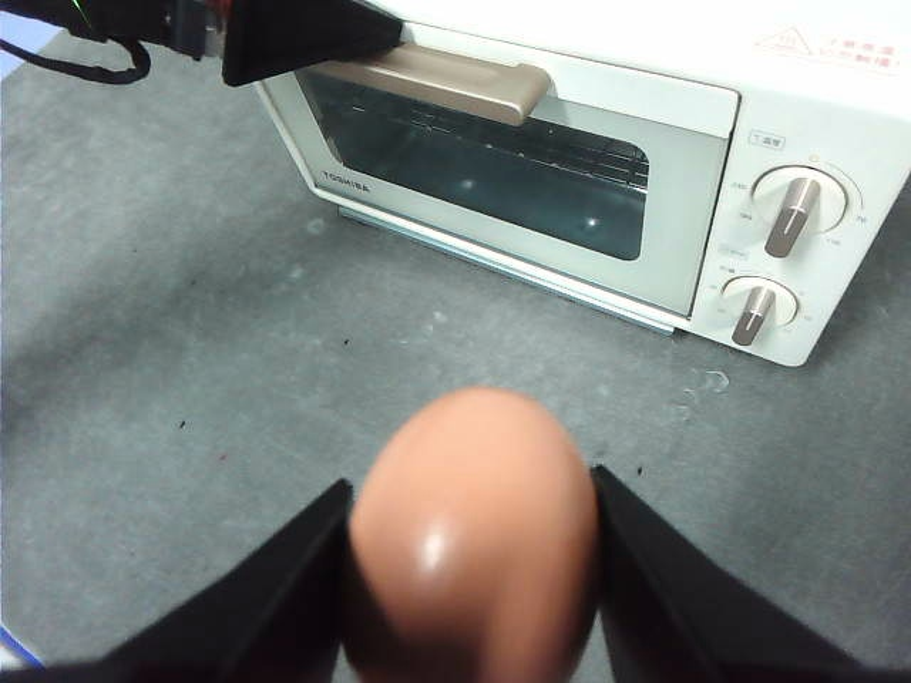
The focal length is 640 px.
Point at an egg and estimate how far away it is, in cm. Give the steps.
Position in the image: (473, 527)
Endpoints: (349, 535), (597, 535)
Size in pixels = 597 - 349 = 248 px
Real size ≈ 3.8 cm
Distance from the camera = focal length · real size / size in pixels = 640 · 3.8 / 248 = 9.8 cm
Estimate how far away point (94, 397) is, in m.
0.462
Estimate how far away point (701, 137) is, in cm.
26.9
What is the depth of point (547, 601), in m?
0.092
